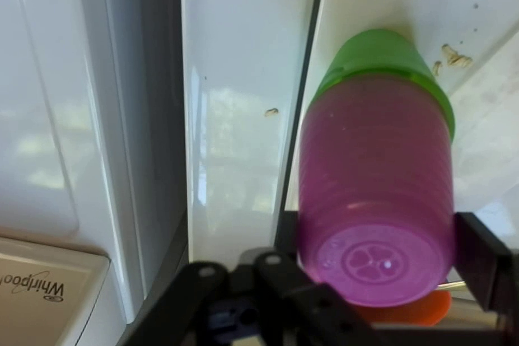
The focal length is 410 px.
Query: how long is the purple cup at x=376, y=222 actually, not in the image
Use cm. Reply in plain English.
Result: The longest visible dimension of the purple cup at x=376, y=222 is 10.1 centimetres.
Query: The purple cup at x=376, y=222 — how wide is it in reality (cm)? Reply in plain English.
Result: The purple cup at x=376, y=222 has a width of 5.9 centimetres.
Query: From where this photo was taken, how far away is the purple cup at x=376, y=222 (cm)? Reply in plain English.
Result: The distance from the camera to the purple cup at x=376, y=222 is 13.8 centimetres.
